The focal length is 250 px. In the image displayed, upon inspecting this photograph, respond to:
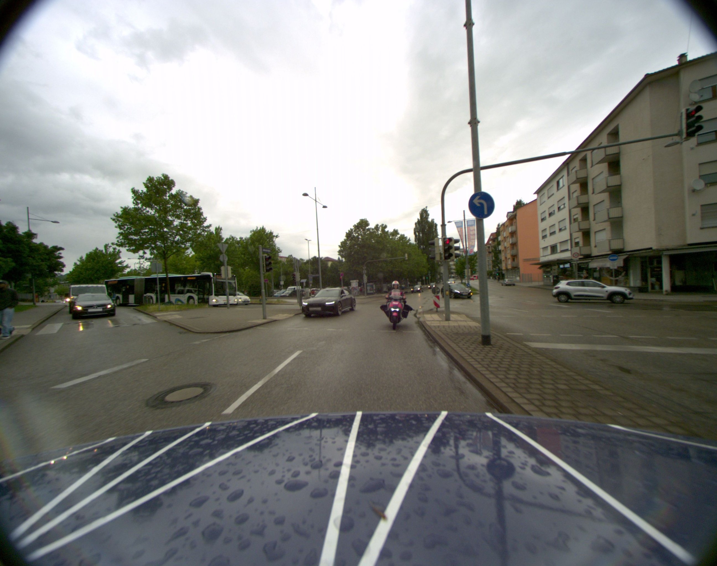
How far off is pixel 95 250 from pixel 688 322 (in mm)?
75167

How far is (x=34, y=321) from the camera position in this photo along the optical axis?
13772 mm

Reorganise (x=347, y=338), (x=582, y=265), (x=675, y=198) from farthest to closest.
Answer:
(x=582, y=265)
(x=675, y=198)
(x=347, y=338)

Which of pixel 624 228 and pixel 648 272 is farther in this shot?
pixel 624 228

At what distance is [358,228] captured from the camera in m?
44.8

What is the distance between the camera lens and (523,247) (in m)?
59.1

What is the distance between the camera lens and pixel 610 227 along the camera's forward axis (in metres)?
24.5

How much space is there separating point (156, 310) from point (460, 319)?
1894 centimetres

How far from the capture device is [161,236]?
16985 mm

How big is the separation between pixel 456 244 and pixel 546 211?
4359 cm

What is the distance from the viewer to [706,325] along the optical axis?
7929 millimetres

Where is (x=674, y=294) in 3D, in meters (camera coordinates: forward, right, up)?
(19.33, 24.17, -0.64)

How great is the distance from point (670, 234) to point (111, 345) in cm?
3299

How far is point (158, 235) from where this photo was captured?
17.1 meters

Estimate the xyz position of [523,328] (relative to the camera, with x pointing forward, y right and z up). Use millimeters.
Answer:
(8626, 5591, -1447)

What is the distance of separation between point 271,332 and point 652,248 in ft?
93.1

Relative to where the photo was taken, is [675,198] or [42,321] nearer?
[42,321]

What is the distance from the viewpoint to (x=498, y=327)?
8.89 m

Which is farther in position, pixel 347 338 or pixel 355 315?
pixel 355 315

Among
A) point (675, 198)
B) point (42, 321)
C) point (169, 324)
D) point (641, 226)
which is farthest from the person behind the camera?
point (641, 226)

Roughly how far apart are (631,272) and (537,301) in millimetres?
12283

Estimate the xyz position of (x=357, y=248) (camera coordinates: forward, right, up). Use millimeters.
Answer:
(48377, -481, 7085)

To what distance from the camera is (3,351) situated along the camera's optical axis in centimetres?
705
